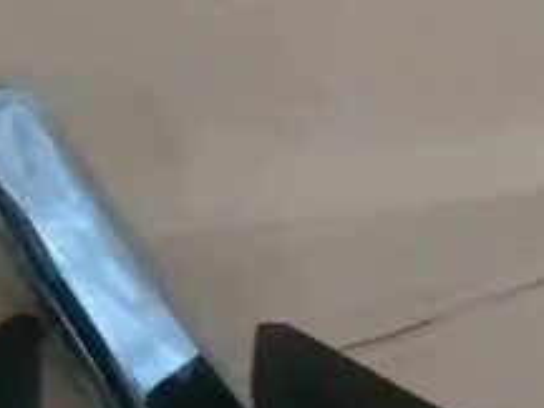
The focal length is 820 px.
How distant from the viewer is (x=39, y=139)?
10.1 centimetres

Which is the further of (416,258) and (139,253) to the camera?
(416,258)

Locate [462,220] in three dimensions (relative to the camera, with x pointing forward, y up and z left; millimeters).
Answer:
(147, -3, -30)

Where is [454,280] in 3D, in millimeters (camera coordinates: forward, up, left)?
(145, -13, -29)

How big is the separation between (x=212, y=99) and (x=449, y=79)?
45 mm

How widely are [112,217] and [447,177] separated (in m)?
0.063

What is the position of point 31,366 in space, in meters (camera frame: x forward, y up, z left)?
(0.090, -0.018, 0.027)

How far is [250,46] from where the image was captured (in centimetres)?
12.6

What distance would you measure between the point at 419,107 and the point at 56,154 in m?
0.066

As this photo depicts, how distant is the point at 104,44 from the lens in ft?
0.371

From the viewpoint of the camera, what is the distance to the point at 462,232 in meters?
0.146

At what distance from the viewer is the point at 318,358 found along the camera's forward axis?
0.307 feet

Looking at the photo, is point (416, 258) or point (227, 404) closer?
point (227, 404)

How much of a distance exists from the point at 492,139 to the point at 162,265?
0.216 feet

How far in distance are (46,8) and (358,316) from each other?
0.220ft

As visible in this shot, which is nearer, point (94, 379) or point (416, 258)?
point (94, 379)

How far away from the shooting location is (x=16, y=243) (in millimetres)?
98

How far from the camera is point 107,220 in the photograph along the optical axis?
4.14 inches

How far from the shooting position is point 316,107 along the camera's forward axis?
13.2 centimetres

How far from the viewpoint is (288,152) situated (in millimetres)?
129
